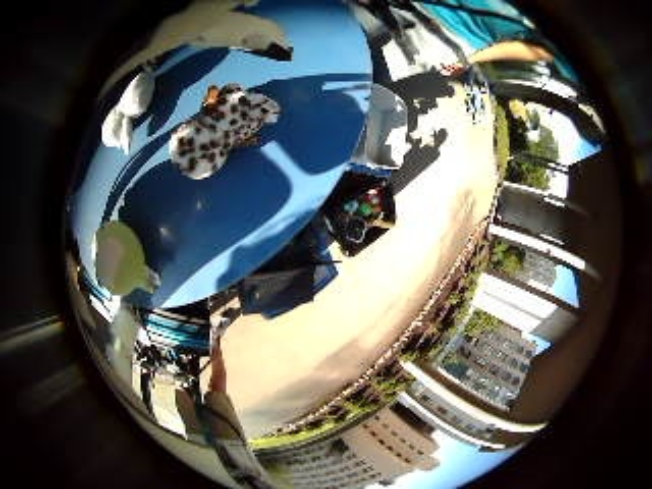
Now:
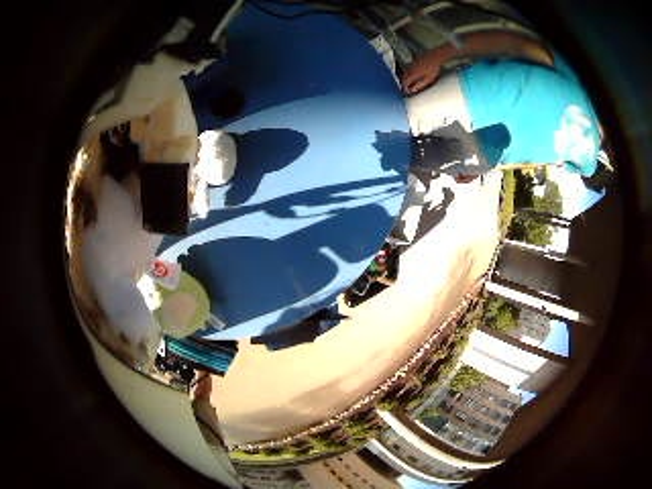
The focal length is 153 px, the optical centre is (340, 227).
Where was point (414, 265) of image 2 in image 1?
[412, 206]
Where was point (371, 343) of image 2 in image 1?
[382, 294]
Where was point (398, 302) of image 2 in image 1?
[400, 246]
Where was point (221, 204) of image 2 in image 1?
[146, 137]
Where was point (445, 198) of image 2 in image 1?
[436, 135]
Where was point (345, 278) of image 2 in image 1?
[308, 198]
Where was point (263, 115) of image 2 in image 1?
out of view
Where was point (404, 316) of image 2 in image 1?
[411, 263]
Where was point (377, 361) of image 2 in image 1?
[392, 313]
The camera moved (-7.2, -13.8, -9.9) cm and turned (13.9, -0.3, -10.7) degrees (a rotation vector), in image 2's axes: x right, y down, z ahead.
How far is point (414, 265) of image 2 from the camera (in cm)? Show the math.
Match in image 1: (412, 206)
Lens distortion: small
With the camera's turn undone = (412, 206) rotated by (-13.9, 0.3, 10.7) degrees = (413, 257)
Shift in y = 257 - 265 = -8 px, too small to triangulate
Depth by eye ≈ 202.2 cm
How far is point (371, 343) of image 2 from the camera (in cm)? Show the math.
Match in image 1: (382, 294)
Lens distortion: too large to triangulate
Depth by eye ≈ 189.2 cm
